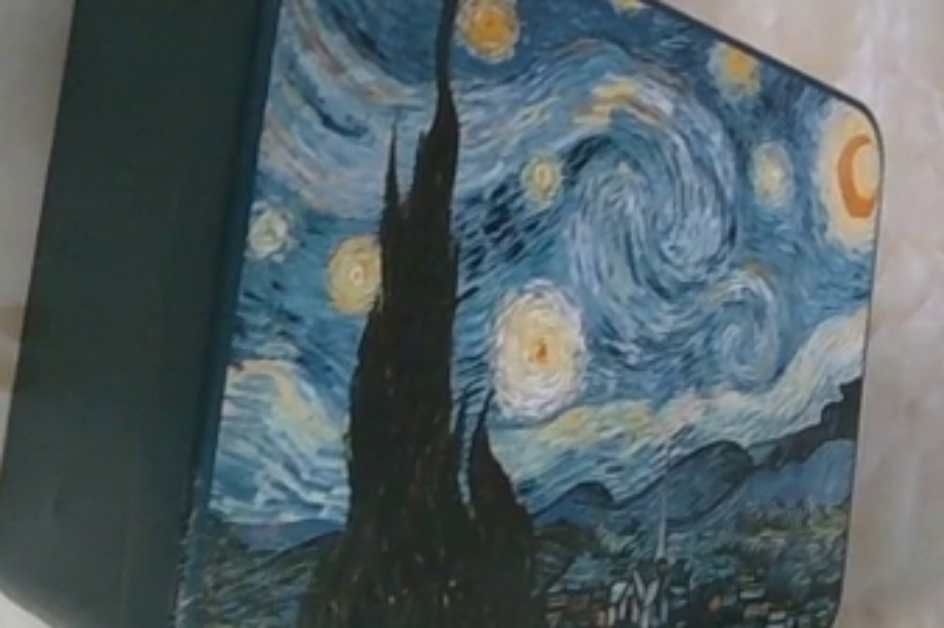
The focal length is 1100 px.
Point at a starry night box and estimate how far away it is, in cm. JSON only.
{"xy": [437, 400], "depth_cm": 17.0}
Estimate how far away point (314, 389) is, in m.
0.15
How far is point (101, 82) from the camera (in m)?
0.19
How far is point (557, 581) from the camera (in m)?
0.19
